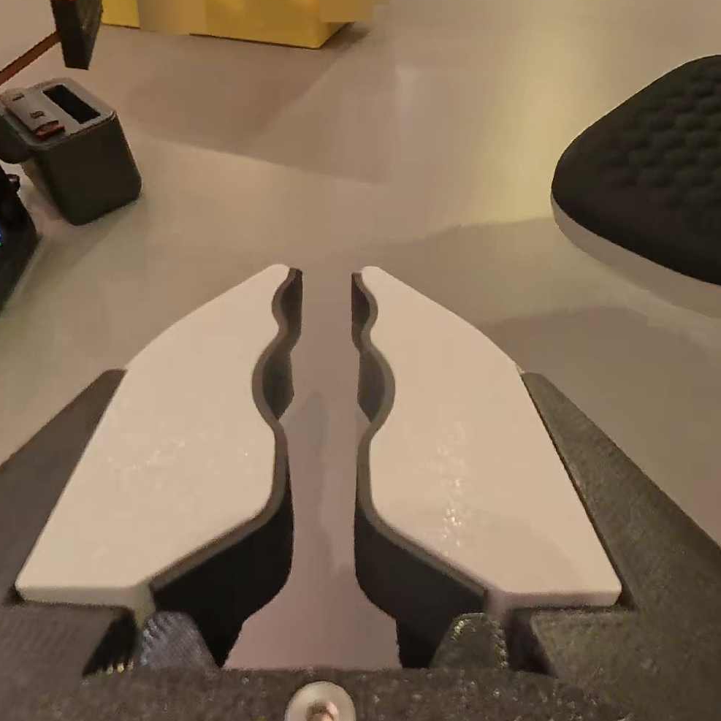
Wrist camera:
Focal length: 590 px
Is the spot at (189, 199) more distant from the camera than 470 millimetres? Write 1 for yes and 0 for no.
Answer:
0
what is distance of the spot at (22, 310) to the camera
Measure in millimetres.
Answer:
269
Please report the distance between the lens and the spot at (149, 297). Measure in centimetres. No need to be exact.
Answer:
27
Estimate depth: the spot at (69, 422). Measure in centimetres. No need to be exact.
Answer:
8
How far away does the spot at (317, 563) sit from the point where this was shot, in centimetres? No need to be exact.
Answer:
19
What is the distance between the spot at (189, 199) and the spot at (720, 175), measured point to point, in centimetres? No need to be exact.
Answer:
26
